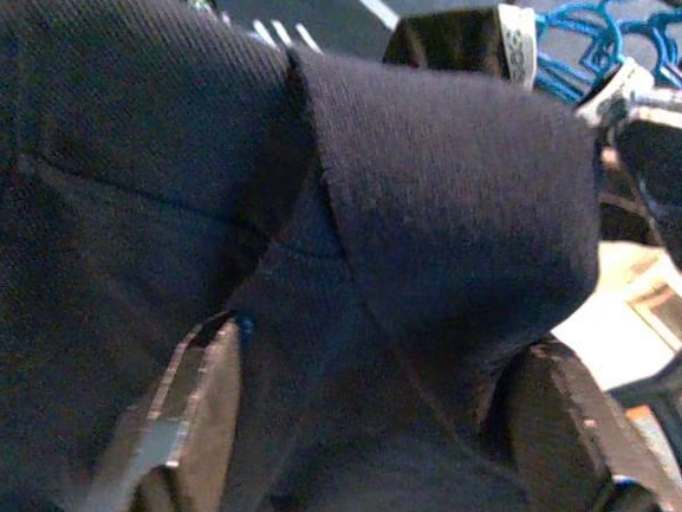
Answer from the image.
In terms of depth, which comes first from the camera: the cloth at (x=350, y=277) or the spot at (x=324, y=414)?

That would be the cloth at (x=350, y=277).

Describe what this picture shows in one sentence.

A close-up view shows dark fabric with visible seams bunched up between two gripper fingers, with blue cord-like strands and other items behind it.

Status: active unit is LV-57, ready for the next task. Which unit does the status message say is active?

The active unit is LV-57.

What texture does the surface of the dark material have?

It has a fine ribbed or woven texture.

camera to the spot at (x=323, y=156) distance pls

Somewhere near 79 millimetres.

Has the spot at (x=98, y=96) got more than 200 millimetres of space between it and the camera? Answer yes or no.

no

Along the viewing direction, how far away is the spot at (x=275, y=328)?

Somewhere near 98 millimetres.

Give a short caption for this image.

Dark fabric between gripper fingers

